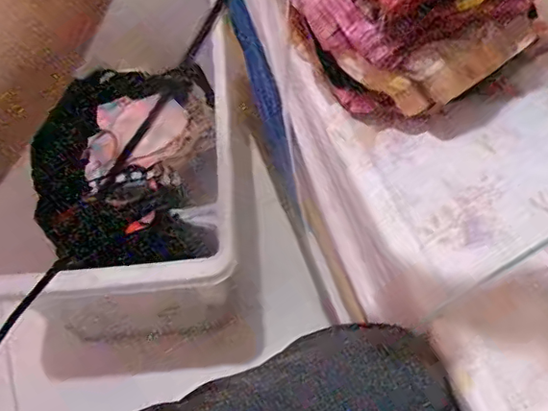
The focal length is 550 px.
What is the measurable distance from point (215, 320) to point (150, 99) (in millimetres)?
393

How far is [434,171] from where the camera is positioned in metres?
0.638

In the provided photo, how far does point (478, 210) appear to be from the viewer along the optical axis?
613mm

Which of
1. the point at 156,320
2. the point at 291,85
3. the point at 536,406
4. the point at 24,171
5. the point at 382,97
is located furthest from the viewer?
the point at 156,320

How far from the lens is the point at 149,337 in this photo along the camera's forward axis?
0.941 m

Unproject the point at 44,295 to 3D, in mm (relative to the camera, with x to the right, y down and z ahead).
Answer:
(-272, 107, 651)

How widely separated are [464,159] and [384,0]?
22.1 cm

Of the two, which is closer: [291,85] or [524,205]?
[524,205]

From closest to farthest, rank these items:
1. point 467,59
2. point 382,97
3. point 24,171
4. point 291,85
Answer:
point 467,59 < point 382,97 < point 291,85 < point 24,171

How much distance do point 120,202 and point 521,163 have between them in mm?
584

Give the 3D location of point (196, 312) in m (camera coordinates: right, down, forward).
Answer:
(-0.133, 0.185, 0.944)

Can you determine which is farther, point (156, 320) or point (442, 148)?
point (156, 320)

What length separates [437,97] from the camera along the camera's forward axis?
1.998ft

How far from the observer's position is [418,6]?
0.514m

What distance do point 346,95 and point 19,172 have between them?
19.41 inches

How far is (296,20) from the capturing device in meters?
0.697

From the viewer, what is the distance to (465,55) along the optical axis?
564 mm

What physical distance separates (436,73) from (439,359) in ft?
0.968

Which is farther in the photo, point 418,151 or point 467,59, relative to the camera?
point 418,151

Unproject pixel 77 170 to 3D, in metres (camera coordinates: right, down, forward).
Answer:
(-0.317, -0.057, 0.883)

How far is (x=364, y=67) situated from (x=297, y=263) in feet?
2.135

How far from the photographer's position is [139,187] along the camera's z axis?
2.872 ft

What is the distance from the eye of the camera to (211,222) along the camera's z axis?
85.8 centimetres
